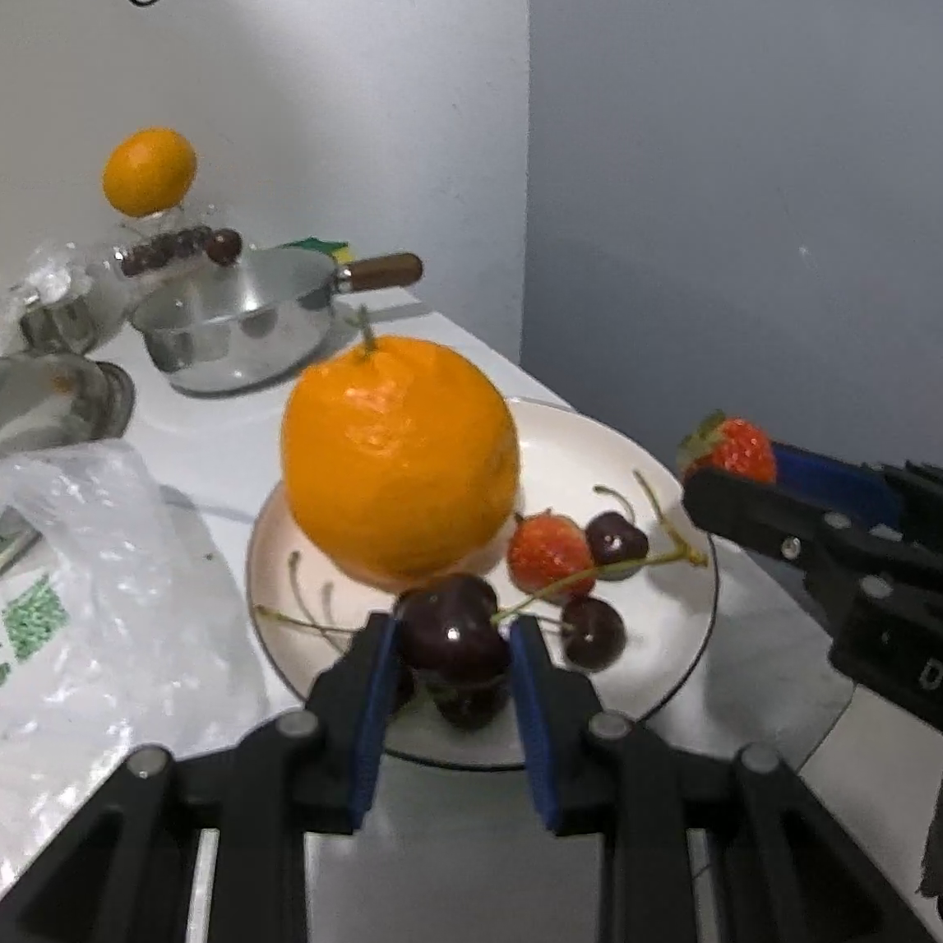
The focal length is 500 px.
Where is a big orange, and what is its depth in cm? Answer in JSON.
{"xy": [399, 450], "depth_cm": 15.0}
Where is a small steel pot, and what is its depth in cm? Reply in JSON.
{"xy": [221, 328], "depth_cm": 28.3}
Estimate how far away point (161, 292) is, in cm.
32.5
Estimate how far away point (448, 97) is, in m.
0.52
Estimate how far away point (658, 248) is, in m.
0.36
